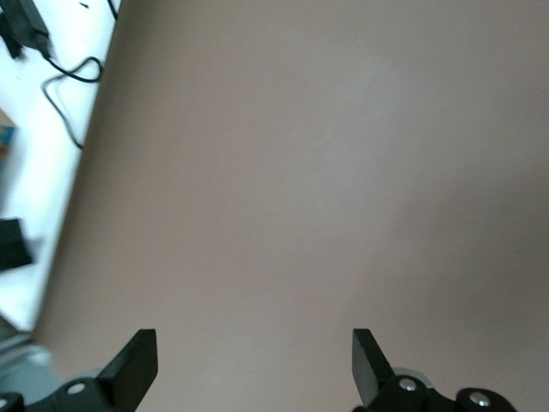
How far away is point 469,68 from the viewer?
354mm

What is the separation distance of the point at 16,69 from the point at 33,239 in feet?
1.066

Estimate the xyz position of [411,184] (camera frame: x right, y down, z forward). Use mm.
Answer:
(159, -30, 392)

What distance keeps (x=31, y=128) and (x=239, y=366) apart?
1.887 ft

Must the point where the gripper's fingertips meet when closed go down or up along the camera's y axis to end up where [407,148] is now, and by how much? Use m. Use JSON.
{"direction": "up", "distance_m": 0.133}

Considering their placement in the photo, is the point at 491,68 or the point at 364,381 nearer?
the point at 364,381

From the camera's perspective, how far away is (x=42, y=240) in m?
0.655

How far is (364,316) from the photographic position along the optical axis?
434mm

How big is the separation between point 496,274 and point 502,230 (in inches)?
1.98

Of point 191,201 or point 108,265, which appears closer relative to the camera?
point 191,201

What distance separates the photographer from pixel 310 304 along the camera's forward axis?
460 mm

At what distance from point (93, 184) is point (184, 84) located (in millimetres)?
251

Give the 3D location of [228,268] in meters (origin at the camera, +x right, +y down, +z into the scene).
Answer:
(-0.073, 0.088, 0.502)

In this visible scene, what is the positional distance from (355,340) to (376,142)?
305 millimetres

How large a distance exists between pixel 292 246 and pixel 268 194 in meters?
0.079

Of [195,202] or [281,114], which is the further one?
[195,202]

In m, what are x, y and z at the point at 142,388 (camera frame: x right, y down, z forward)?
(-0.055, 0.074, 0.136)

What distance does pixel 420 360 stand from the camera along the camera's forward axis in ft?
1.358

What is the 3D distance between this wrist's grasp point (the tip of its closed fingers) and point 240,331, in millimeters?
370

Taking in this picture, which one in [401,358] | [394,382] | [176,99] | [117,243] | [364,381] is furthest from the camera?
[117,243]

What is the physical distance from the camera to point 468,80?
356 mm

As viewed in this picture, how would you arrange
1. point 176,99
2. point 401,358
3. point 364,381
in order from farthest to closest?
point 176,99, point 401,358, point 364,381

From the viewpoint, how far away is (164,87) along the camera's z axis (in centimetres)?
49.9

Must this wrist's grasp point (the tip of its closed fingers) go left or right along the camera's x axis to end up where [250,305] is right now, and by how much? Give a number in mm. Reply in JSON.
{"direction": "left", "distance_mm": 29}

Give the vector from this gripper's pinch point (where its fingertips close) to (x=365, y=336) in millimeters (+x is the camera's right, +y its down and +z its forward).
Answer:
(47, -10, -27)

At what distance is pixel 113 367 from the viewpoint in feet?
0.383

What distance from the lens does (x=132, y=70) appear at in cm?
51.6
